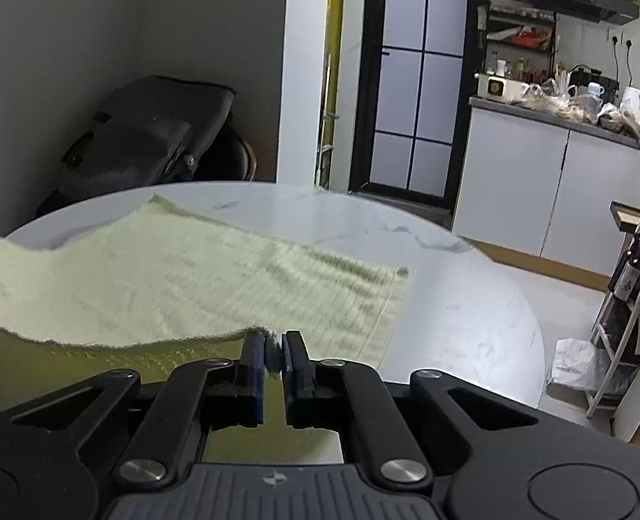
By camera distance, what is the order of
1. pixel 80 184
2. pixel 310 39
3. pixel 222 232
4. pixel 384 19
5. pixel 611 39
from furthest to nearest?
pixel 384 19 → pixel 611 39 → pixel 310 39 → pixel 80 184 → pixel 222 232

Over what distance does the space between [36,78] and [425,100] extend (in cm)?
219.2

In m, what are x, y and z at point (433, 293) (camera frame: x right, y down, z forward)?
(0.111, 0.033, 0.425)

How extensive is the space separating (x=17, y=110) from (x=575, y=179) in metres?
2.158

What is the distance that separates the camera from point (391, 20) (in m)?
2.369

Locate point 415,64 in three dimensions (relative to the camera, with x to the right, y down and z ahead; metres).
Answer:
(0.591, -1.156, 2.432)

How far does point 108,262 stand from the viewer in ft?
1.314

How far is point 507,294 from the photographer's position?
0.436 metres

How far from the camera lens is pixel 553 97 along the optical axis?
1801mm

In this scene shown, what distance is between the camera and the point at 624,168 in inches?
66.31

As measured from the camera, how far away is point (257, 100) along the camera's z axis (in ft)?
3.326

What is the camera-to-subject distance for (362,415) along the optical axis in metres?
0.077

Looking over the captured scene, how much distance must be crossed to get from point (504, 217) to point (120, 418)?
2.206 meters

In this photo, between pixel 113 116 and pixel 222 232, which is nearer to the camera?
pixel 222 232

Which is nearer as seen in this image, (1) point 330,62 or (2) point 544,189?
(2) point 544,189

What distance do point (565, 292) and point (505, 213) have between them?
1.620 feet

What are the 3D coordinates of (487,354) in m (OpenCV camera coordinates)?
(0.139, 0.078, 0.342)

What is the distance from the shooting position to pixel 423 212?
8.728 ft

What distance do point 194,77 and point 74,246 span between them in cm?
77.8

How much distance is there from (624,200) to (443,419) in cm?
222.2

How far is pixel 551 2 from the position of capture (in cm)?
177.4

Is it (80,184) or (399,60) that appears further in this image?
(399,60)

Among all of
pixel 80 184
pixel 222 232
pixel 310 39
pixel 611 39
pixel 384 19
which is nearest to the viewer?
pixel 222 232
